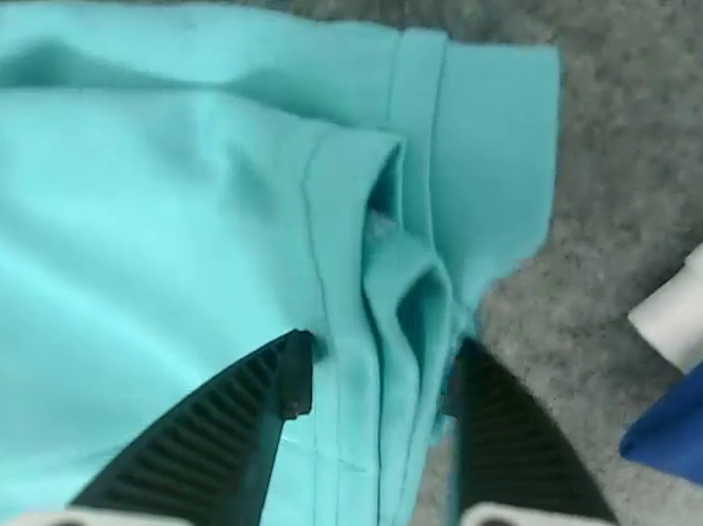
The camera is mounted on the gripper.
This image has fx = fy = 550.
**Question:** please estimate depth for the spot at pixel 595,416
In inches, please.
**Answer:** The depth is 6.6 in.

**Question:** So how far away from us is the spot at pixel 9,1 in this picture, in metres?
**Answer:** I'd estimate 0.115 m.

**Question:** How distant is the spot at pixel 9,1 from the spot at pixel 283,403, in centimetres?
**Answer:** Close to 10.3 cm.

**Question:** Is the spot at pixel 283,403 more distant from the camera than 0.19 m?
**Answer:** No.

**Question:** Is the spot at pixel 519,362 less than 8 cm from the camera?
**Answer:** No.

